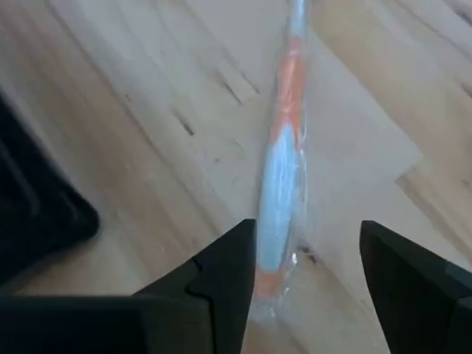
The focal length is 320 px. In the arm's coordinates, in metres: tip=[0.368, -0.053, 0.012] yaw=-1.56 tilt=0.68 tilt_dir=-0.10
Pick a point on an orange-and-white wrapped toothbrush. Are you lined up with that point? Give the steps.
Orange-and-white wrapped toothbrush: at (283, 177)
Where the gripper would land if lowered straight down: (298, 241)
Gap right in the picture ≈ -0.007 m
Gap up in the picture ≈ 0.027 m
Picture right, in the arm's axes = (cos(yaw), sin(yaw)) = (cos(-1.56), sin(-1.56)) = (0.011, -1.000)
Picture up, in the arm's axes = (-sin(yaw), cos(yaw)) = (1.000, 0.011)
Move = gap right × picture right + gap up × picture up = -0.007 × (0.011, -1.000) + 0.027 × (1.000, 0.011) = (0.027, 0.007) m
New position = tip + move = (0.368, -0.053) + (0.027, 0.007) = (0.395, -0.046) m
Distance to move = √(0.027² + 0.007²) = 0.028 m
Lined up (within 0.02 m)? 0.028 ≥ 0.02, so no
